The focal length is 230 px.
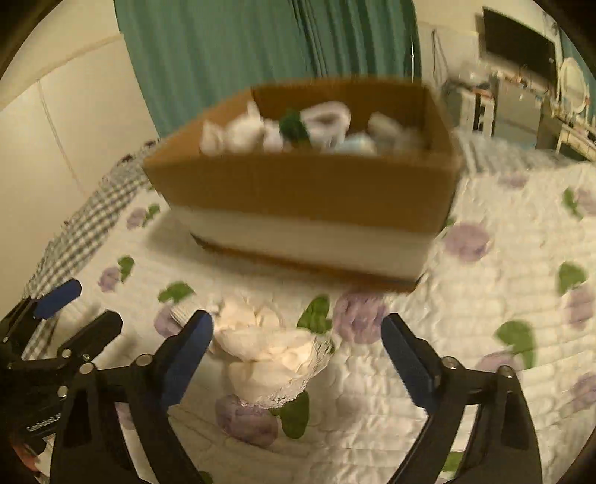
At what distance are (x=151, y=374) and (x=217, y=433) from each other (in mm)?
104

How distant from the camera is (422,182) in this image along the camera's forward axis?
0.268 feet

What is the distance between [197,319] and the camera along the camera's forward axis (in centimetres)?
9.3

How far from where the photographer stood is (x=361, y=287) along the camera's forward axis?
169 millimetres

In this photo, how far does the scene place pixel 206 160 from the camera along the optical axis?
0.379 feet

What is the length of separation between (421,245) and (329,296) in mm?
86

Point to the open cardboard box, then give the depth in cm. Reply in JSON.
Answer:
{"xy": [306, 186], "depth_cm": 10.7}

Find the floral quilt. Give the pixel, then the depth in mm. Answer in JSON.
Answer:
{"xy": [484, 335], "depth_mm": 114}

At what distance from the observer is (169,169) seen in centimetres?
13.3

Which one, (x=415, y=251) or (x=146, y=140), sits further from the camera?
(x=146, y=140)

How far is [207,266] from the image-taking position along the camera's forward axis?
221 millimetres

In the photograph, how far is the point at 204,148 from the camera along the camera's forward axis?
0.199 m

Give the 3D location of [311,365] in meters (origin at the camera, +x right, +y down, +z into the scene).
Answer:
(0.009, 0.073, 0.133)

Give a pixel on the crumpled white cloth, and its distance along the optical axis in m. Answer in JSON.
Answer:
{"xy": [266, 350], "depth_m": 0.121}

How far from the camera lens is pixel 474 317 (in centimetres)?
12.4

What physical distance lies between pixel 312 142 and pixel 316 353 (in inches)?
6.38

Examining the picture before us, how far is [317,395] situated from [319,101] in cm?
28.7

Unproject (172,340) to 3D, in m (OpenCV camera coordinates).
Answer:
(-0.050, 0.037, 0.079)

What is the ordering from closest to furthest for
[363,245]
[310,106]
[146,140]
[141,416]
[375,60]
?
[141,416]
[363,245]
[310,106]
[146,140]
[375,60]

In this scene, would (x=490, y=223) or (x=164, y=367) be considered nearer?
(x=164, y=367)
